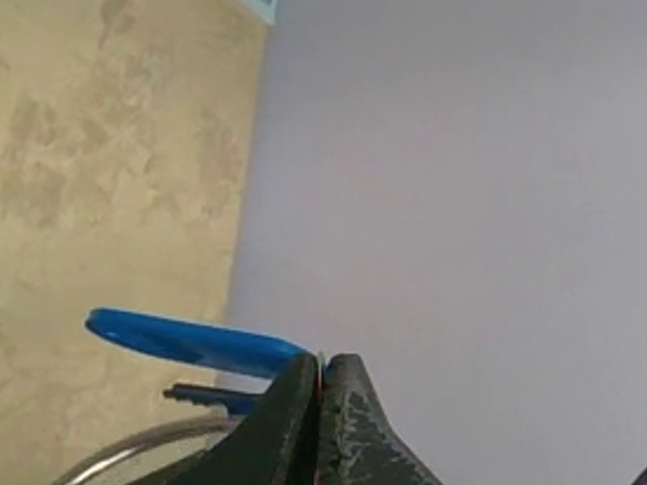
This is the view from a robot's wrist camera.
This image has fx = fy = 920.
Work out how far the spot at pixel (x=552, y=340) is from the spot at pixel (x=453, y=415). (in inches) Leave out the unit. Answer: 5.0
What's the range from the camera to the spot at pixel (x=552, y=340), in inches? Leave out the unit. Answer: 35.8
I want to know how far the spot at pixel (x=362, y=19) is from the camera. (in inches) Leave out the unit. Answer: 38.3
